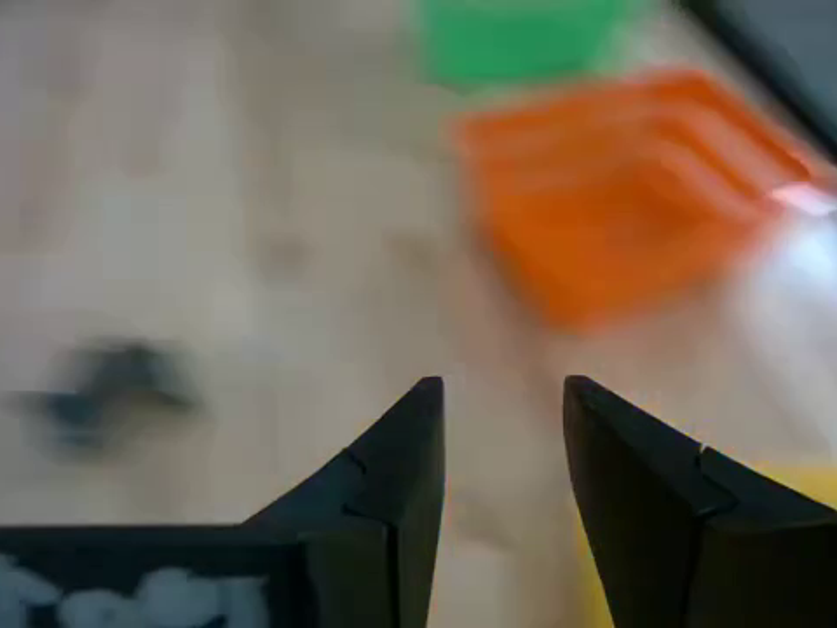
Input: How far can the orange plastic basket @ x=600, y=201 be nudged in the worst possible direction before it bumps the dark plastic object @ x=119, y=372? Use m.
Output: ~0.156m.
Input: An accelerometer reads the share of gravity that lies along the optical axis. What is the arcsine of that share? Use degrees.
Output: ~53 deg.
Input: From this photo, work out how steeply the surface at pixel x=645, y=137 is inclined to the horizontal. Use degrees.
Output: ~79 deg.
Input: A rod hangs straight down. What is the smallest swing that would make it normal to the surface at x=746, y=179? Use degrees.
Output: ~84 deg.
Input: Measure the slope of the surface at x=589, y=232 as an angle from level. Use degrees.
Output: ~9 deg.
